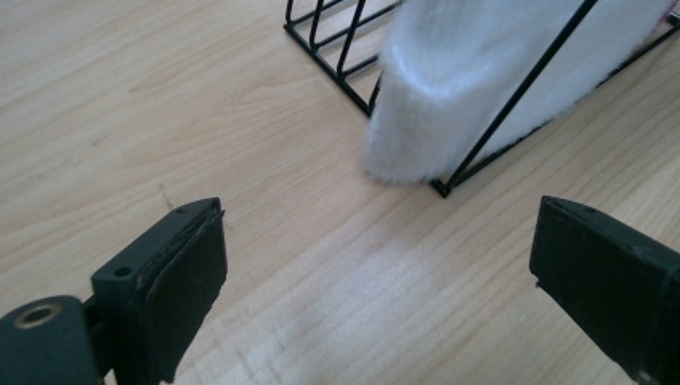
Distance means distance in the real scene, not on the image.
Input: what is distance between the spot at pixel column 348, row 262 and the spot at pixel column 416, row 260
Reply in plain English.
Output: Approximately 3.1 centimetres.
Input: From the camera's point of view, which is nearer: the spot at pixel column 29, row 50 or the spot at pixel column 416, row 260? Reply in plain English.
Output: It's the spot at pixel column 416, row 260.
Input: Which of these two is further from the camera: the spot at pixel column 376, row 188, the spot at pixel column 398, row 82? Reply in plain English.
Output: The spot at pixel column 376, row 188, by depth.
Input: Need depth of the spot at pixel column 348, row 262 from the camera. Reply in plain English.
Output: About 16.3 centimetres from the camera.
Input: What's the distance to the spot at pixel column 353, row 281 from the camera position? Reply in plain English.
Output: The camera is 15.9 centimetres from the spot at pixel column 353, row 281.
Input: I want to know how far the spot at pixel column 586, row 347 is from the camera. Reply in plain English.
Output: Around 13.9 centimetres.
